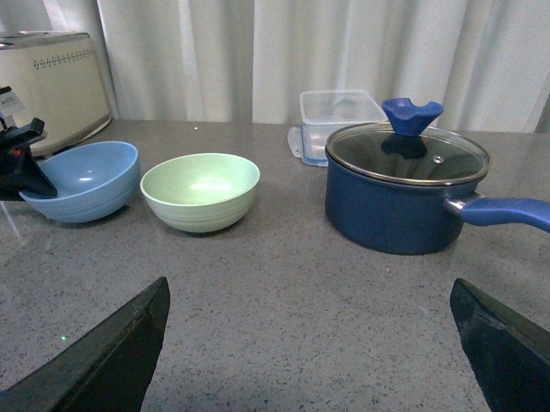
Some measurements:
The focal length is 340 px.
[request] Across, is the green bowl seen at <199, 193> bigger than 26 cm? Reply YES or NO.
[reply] NO
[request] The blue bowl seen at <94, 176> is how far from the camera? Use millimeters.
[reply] Around 460 mm.
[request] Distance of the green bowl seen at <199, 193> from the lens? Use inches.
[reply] I'd estimate 17.2 in.
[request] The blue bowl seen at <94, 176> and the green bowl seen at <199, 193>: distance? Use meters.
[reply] Estimated: 0.151 m.
